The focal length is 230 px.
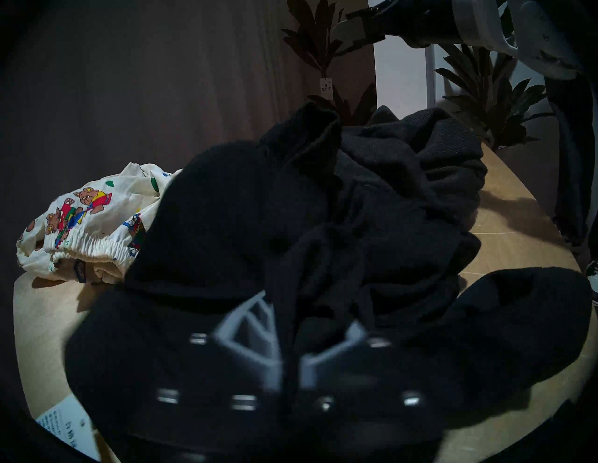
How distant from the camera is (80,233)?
0.517 ft

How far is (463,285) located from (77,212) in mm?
312

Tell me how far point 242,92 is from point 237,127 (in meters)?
0.19

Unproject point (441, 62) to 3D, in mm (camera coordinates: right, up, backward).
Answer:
(814, 930, -1054)

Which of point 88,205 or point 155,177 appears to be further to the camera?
point 155,177

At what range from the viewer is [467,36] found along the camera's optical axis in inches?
6.88

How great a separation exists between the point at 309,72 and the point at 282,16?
0.41m

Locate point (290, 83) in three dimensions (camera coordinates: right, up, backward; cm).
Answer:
(-2.7, 97.1, -142.8)

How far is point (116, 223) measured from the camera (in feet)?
0.62

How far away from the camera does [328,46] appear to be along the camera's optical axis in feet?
3.90

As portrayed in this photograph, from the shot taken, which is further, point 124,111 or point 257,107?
point 257,107

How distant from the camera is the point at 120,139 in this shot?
75.0 cm

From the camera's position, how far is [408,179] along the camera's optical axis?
0.519ft

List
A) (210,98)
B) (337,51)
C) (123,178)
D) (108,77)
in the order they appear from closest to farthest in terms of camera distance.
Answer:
1. (123,178)
2. (108,77)
3. (210,98)
4. (337,51)

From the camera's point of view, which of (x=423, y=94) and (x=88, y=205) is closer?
(x=88, y=205)

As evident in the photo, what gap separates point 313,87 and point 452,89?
0.92m

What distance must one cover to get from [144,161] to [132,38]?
0.50 meters

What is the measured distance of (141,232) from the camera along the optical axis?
0.21 m

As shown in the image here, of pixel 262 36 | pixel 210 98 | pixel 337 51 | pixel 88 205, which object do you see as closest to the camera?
pixel 88 205

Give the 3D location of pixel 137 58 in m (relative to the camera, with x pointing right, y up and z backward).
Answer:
(-0.607, 0.661, -0.714)

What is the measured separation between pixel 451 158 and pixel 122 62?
1084mm

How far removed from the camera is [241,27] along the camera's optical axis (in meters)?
1.03

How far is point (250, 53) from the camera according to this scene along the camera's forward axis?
1117 millimetres
